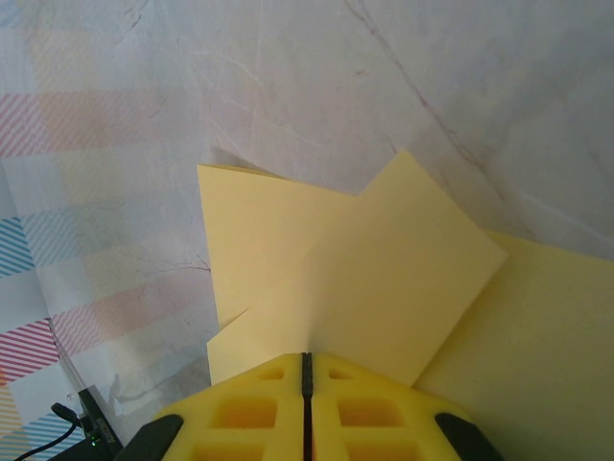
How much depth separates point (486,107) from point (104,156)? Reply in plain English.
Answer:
Roughly 12.4 centimeters farther from the camera.
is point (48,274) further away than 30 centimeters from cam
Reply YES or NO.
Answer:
YES
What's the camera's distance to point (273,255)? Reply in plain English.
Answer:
Its depth is about 9.3 centimeters.
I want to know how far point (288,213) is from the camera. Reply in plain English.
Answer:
The depth is 8.4 centimeters.
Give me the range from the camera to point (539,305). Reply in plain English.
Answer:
Roughly 5.2 centimeters from the viewpoint.
